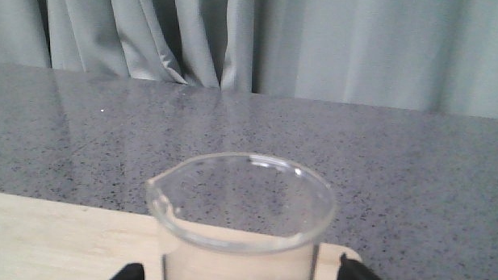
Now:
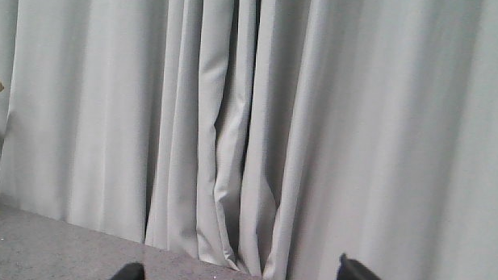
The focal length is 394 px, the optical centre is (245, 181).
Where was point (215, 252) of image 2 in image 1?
[149, 63]
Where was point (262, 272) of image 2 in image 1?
[220, 80]
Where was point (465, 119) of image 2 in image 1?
out of view
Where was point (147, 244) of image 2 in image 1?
[55, 67]
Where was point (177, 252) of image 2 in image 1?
[97, 72]
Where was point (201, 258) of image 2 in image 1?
[132, 75]
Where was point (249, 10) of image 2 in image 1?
out of view
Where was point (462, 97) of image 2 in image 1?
out of view
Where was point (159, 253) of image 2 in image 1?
[72, 75]
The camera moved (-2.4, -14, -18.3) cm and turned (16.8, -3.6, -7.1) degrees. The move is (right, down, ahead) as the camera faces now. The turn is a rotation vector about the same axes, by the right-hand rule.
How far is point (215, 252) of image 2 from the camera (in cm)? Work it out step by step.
In image 1: (149, 63)
Lens distortion: small
With the camera's turn undone = (149, 63) rotated by (-16.8, 3.6, 7.1) degrees = (186, 174)
Disparity in y = 174 - 252 = -78 px
Pixels from centre = 174 - 181 = -7 px
Depth = (focal length * move down - pixels from centre * move ahead) / disparity = (394 * (-14) - (-7) * (-18.3)) / (-78) = (-5516 - 128.1) / (-78) = -5644.1 / (-78) = 72.4 cm
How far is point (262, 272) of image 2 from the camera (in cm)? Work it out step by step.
In image 1: (220, 80)
Lens distortion: small
With the camera's turn undone = (220, 80) rotated by (-16.8, 3.6, 7.1) degrees = (251, 197)
Disparity in y = 197 - 272 = -75 px
Pixels from centre = 197 - 181 = 16 px
Depth = (focal length * move down - pixels from centre * move ahead) / disparity = (394 * (-14) - 16 * (-18.3)) / (-75) = (-5516 - (-292.8)) / (-75) = -5223.2 / (-75) = 69.6 cm
